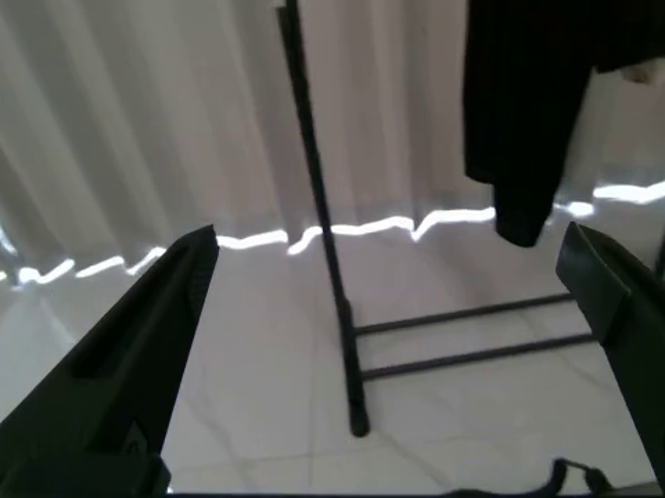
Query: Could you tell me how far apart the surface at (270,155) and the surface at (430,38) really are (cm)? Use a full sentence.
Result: The actual distance between the surface at (270,155) and the surface at (430,38) is close to 58.6cm.
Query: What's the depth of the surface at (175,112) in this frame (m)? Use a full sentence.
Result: From the lens, the surface at (175,112) is about 1.362m away.
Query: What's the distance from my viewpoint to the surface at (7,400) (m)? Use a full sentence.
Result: The surface at (7,400) has a depth from the camera of 1.079m.
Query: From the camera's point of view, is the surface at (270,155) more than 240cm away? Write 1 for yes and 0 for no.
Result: 0
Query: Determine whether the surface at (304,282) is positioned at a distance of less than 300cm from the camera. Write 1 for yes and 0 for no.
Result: 1
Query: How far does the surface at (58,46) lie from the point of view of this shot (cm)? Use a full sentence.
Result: The camera sees the surface at (58,46) at a depth of 122.3cm.
